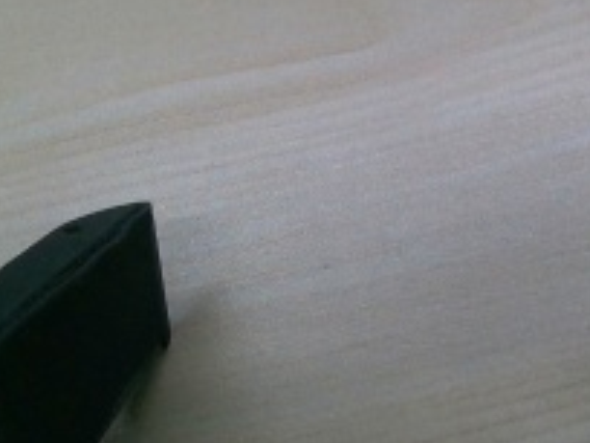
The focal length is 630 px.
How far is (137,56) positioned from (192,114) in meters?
0.019

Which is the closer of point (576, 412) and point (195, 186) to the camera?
point (576, 412)

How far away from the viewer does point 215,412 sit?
0.326 ft

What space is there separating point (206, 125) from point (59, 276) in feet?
0.177

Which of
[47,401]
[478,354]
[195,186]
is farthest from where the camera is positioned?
[195,186]

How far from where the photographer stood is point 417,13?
0.406ft

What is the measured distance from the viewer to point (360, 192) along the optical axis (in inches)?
4.33

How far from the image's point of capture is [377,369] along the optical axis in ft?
0.319

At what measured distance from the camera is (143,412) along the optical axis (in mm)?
101

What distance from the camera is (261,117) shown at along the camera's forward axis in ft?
0.393

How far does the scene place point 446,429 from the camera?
9.2 cm

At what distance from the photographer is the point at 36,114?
128 millimetres

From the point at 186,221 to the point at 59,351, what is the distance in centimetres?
4.5

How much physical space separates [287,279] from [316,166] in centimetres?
2.1

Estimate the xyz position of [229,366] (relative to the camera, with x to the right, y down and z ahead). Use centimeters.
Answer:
(-0.9, 2.2, 10.2)

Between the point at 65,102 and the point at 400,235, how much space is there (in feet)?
0.229

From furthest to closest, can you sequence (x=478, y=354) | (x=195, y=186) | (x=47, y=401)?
1. (x=195, y=186)
2. (x=478, y=354)
3. (x=47, y=401)

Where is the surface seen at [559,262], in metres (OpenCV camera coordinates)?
(0.044, 0.007, 0.098)

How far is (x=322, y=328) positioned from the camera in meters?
0.101

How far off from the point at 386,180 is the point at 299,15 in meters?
0.042

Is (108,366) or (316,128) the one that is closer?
(108,366)

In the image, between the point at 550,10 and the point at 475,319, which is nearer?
the point at 475,319

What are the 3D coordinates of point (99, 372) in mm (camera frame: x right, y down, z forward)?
(-22, 17, 78)
